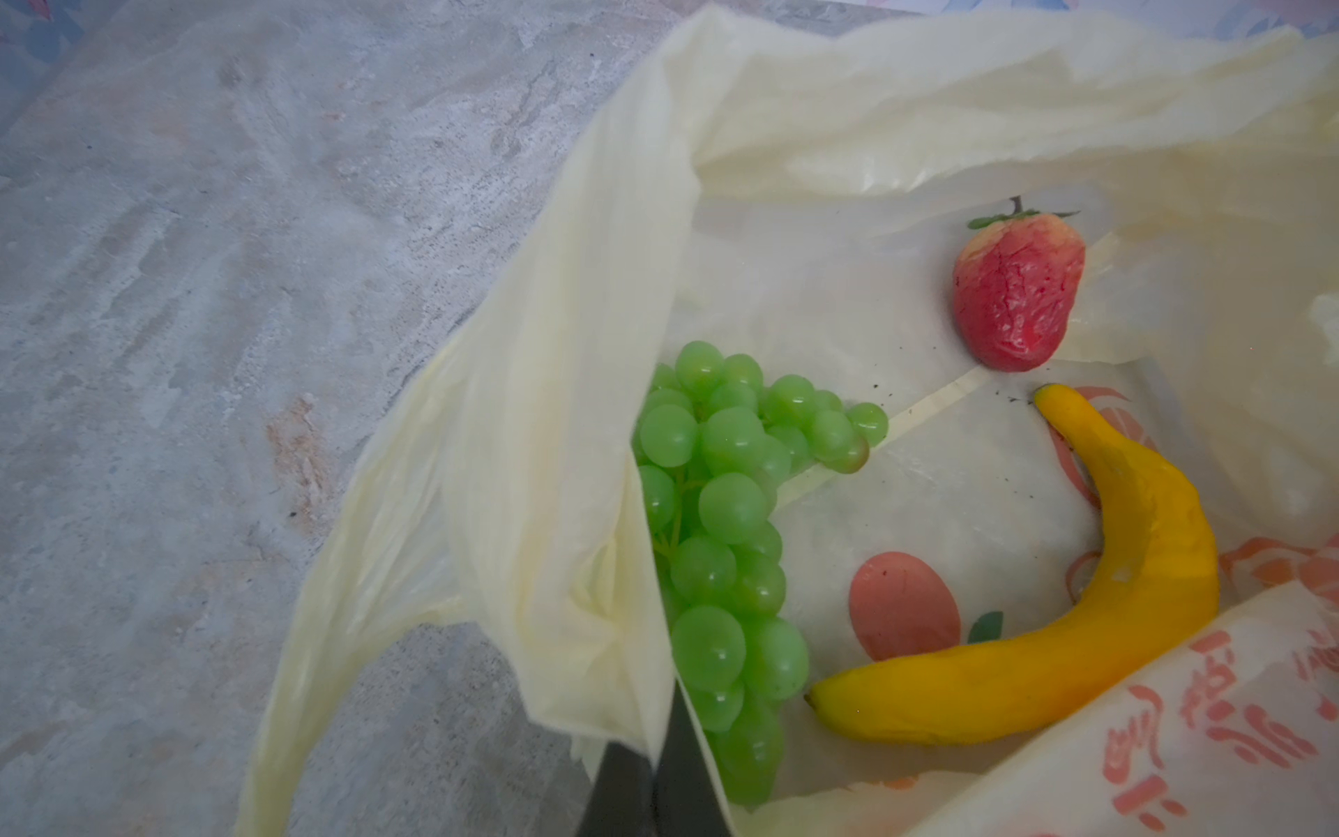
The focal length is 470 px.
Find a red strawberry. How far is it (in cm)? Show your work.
Position in the image: (1017, 289)
Opposite edges: (1012, 371), (1022, 211)
Apparent size = √((1022 - 1012)² + (371 - 211)²) = 160 px
Real size ≈ 7.2 cm
Depth = focal length × real size / apparent size = 470 × 7.2 / 160 = 21.1 cm
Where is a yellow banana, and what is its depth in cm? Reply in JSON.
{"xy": [1087, 631], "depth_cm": 15.9}
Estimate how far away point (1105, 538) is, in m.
0.193
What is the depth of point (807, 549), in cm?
18.9
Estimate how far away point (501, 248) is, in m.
0.241
